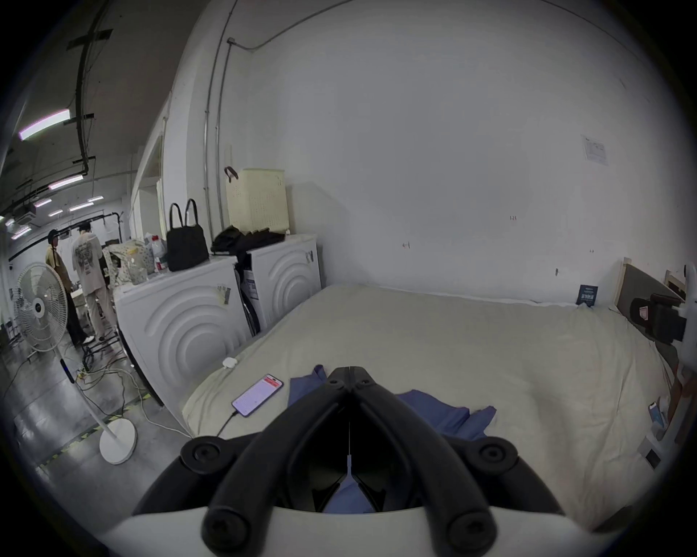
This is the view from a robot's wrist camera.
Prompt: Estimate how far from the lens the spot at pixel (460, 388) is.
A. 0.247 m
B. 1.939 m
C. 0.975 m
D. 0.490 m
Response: D.

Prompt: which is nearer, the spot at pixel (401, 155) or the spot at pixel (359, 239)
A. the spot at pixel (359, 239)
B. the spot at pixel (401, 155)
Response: B.

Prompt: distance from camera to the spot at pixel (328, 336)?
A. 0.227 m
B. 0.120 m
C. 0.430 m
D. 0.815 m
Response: D.

